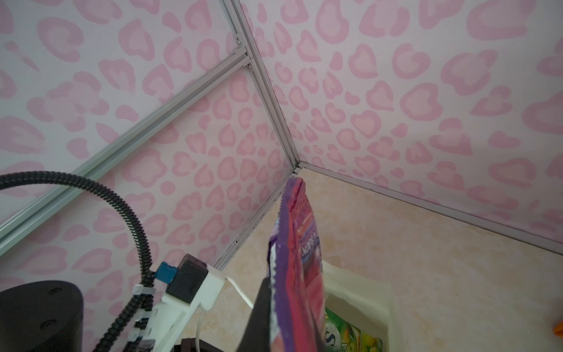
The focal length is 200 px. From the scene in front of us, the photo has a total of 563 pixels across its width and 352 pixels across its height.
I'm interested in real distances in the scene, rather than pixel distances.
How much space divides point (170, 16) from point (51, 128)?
301 mm

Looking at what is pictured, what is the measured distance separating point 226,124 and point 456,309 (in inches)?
25.13

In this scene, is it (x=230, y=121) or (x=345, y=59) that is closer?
(x=345, y=59)

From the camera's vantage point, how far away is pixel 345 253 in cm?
48.5

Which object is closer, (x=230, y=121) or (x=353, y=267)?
(x=353, y=267)

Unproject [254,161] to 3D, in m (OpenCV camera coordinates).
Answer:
(-0.089, -0.050, 0.679)

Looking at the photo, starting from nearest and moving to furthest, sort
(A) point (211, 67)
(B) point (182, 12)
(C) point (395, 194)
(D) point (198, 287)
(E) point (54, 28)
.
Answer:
1. (D) point (198, 287)
2. (E) point (54, 28)
3. (B) point (182, 12)
4. (A) point (211, 67)
5. (C) point (395, 194)

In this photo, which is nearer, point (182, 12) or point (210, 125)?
point (182, 12)

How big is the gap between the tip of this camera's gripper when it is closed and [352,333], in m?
0.35

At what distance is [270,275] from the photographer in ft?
0.25

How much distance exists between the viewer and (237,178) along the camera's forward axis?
0.65 m

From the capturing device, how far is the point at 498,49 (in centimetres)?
26.4

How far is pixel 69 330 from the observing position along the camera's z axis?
125mm

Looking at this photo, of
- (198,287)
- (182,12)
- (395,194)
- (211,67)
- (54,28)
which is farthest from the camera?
(395,194)

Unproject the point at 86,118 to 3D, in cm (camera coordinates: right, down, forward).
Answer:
(-36.7, -10.4, 37.2)

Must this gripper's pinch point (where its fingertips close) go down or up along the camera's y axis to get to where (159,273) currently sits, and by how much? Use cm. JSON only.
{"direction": "down", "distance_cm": 3.5}

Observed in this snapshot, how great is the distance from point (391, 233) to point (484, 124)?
265mm

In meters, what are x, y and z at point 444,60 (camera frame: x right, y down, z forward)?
(0.255, -0.170, 0.305)

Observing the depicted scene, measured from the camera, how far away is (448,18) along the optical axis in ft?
0.90

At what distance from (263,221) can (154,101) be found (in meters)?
0.43

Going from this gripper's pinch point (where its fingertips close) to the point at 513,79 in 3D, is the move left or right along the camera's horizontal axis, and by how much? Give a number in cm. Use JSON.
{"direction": "right", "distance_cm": 32.5}

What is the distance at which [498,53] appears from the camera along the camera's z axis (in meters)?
0.27

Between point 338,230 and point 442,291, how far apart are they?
23.0cm

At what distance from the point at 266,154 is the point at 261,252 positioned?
0.31m

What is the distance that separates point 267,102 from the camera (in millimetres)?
624

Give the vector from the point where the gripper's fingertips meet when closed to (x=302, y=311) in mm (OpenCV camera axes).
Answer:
(9, -7, -27)

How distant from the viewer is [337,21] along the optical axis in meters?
0.37
